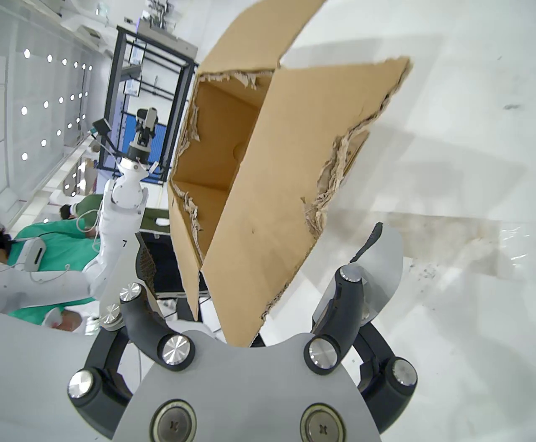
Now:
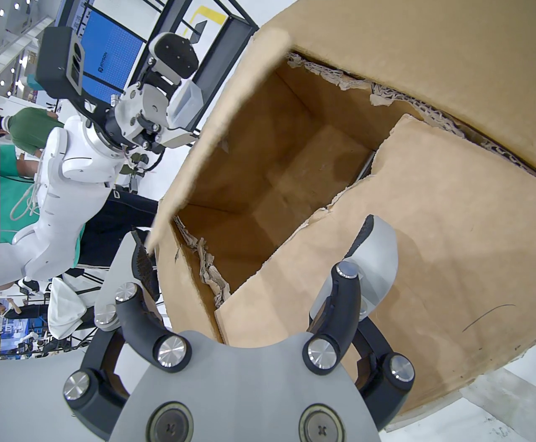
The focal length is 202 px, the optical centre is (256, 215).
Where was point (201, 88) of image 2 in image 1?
hidden
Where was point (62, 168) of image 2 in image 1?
[112, 196]
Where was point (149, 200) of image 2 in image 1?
hidden
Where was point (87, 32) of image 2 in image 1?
[126, 133]
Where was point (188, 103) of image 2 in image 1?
hidden
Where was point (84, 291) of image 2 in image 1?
hidden
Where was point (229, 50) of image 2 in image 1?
hidden
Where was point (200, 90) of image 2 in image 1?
hidden
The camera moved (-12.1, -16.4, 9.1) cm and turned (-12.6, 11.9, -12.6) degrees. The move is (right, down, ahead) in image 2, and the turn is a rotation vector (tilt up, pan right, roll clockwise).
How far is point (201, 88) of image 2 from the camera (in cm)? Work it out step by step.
Same point in image 1: hidden, so can't triangulate
Depth by eye: about 118.3 cm
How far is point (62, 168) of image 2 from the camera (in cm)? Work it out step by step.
Same point in image 1: (112, 196)
Lens distortion: too large to triangulate
Depth by eye: about 31.2 cm
